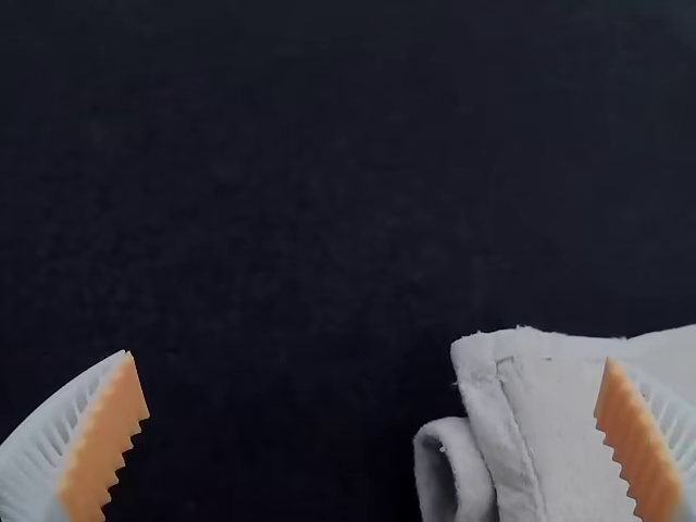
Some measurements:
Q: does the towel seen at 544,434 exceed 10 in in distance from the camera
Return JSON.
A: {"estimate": false}
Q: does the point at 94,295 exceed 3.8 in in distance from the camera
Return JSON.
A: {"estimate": true}
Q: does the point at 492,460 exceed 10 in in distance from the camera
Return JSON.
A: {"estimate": false}
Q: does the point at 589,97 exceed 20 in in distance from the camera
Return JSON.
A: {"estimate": false}
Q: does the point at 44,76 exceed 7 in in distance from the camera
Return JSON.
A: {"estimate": true}
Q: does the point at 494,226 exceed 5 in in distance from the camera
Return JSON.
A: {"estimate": true}
